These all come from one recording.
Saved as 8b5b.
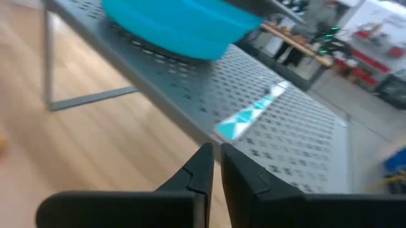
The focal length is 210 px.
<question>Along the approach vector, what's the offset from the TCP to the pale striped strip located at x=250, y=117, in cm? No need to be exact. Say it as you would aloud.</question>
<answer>seven centimetres</answer>
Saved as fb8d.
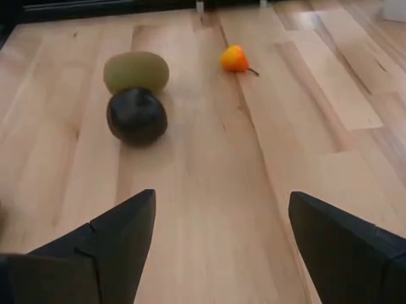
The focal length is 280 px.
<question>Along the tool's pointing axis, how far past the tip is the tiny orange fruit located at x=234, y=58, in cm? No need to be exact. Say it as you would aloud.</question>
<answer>twenty-six centimetres</answer>
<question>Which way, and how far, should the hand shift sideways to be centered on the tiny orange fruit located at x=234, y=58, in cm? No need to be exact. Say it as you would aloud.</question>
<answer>three centimetres to the right</answer>
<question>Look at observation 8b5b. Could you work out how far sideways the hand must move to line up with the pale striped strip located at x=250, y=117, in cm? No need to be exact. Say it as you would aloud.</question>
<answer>three centimetres to the right</answer>
